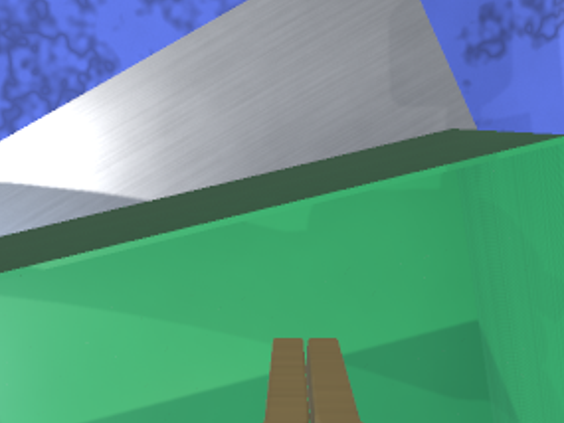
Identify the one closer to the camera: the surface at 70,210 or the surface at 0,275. The surface at 0,275
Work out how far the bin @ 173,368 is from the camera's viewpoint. 25.7 centimetres
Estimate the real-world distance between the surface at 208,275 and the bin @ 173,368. 5.1 centimetres
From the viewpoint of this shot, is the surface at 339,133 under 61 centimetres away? Yes
